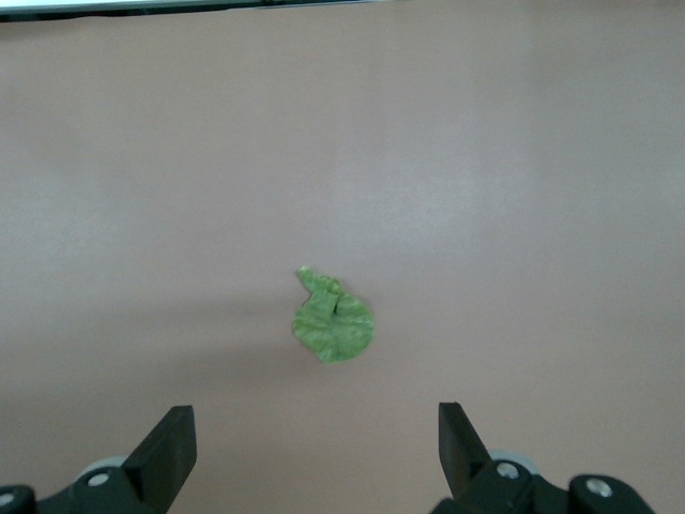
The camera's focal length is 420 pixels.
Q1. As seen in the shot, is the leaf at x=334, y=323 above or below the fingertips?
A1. above

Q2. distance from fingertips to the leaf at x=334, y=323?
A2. 428 millimeters

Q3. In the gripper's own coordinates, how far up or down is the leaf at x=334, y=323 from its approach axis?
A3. 82 millimeters down

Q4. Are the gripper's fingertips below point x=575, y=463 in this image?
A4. no

